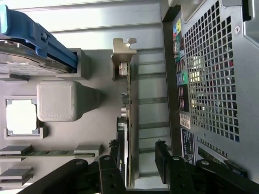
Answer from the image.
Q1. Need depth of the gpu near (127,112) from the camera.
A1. The camera is 17.3cm from the gpu near (127,112).

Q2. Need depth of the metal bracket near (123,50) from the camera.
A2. The camera is 12.9cm from the metal bracket near (123,50).

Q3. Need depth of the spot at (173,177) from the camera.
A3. The camera is 8.2cm from the spot at (173,177).

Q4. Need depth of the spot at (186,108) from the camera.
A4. The camera is 21.1cm from the spot at (186,108).

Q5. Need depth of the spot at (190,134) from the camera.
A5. The camera is 24.0cm from the spot at (190,134).

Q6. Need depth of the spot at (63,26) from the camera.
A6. The camera is 25.1cm from the spot at (63,26).

